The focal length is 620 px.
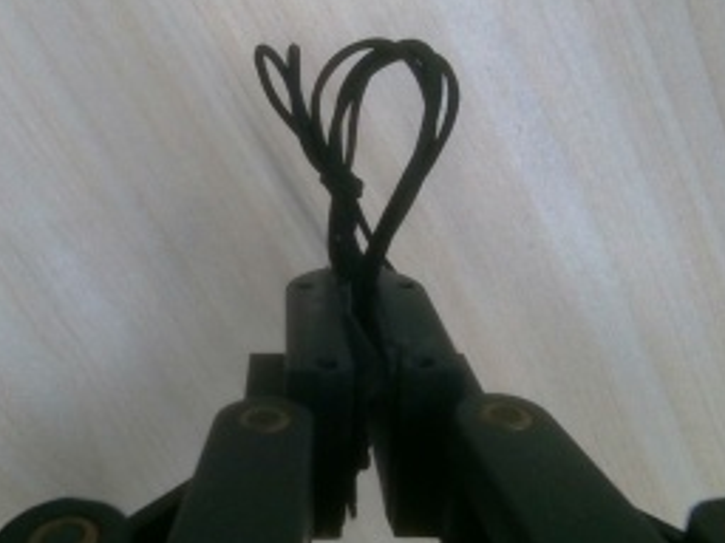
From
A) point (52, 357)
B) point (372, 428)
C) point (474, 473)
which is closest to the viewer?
point (474, 473)

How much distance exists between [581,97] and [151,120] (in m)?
0.10

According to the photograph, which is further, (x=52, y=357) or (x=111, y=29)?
(x=52, y=357)

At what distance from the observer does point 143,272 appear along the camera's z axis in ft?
0.47

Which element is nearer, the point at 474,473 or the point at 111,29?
the point at 474,473

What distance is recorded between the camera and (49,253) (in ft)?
0.46

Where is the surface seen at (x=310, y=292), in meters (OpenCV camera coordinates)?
(-0.009, 0.004, 0.106)

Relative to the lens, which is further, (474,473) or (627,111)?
(627,111)

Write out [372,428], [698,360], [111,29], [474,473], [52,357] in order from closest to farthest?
1. [474,473]
2. [372,428]
3. [111,29]
4. [52,357]
5. [698,360]

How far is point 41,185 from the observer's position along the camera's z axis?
0.14 metres

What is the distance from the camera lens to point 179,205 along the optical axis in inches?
5.54

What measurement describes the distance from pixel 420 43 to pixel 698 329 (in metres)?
0.10

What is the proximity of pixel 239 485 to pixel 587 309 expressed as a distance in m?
0.12

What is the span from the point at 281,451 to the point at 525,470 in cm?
2.5

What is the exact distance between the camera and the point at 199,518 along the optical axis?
5.5 centimetres

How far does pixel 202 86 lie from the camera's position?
0.13 m

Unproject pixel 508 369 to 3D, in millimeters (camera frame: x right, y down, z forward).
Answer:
(37, 25, 164)

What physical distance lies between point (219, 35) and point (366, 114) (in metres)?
0.04

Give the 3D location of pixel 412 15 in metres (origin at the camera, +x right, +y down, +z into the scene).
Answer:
(0.010, -0.055, 0.135)

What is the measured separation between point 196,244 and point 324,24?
0.06m

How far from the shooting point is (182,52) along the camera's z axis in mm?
131

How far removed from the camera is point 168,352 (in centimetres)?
15.2

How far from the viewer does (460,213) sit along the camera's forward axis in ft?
0.49
